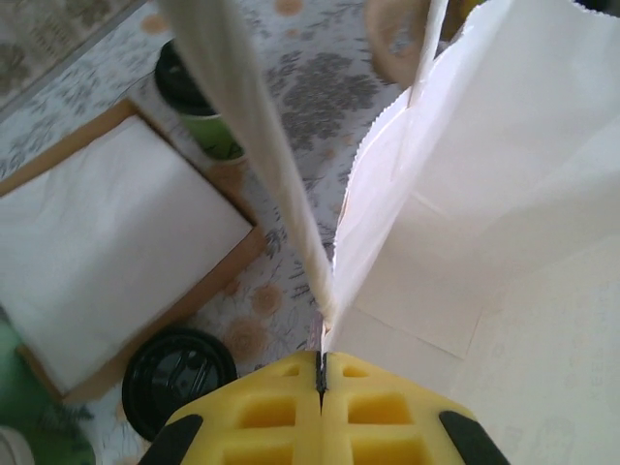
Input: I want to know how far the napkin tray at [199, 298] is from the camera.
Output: approximately 33.9 cm
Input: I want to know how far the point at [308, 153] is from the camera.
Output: approximately 42.6 cm
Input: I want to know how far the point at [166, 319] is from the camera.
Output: approximately 31.7 cm
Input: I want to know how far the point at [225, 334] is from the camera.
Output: approximately 35.1 cm
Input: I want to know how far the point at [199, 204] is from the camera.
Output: approximately 35.3 cm
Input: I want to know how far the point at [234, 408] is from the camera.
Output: approximately 6.8 cm
